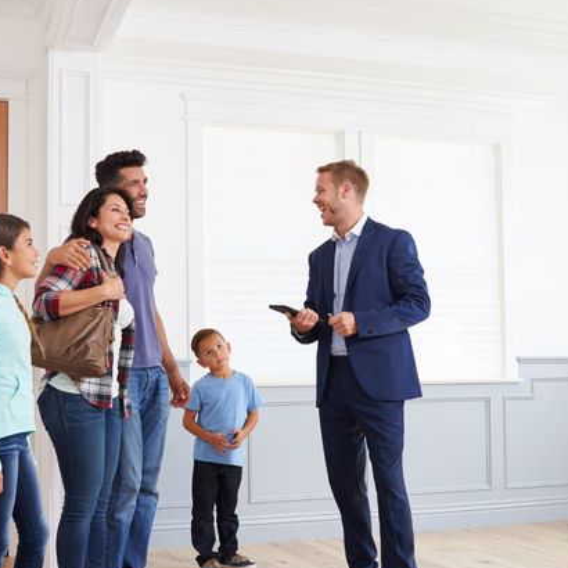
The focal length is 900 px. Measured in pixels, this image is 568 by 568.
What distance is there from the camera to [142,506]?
10.2 feet

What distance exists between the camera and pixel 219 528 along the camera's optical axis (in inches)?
154

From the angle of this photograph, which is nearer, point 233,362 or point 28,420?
point 28,420

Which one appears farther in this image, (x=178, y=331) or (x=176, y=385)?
(x=178, y=331)

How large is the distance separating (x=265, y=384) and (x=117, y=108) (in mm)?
1607

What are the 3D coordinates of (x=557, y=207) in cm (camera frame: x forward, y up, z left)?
(546, 46, -163)

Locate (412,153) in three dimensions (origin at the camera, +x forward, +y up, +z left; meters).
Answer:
(5.22, 0.75, -0.73)

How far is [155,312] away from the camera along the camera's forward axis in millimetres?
3234

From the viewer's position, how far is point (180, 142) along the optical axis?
4654mm

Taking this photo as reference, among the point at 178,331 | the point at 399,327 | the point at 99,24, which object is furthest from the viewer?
the point at 178,331

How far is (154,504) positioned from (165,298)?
5.11 feet

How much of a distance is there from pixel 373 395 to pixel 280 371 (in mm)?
1825

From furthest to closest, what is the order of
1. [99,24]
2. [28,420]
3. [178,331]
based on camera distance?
[178,331]
[99,24]
[28,420]

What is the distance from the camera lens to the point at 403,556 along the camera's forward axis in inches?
115

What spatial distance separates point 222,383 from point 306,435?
90 centimetres

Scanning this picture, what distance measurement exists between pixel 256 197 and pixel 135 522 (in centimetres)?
220

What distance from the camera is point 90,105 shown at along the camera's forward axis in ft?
13.3

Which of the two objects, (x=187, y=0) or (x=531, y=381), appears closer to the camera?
(x=187, y=0)

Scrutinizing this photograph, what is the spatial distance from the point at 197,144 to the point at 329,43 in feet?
2.77

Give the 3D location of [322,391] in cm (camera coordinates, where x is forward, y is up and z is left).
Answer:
(319, -38, -14)

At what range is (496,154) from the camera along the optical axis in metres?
5.37

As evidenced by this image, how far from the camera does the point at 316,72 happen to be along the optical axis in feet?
16.1

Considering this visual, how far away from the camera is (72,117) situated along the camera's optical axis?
4.05 meters
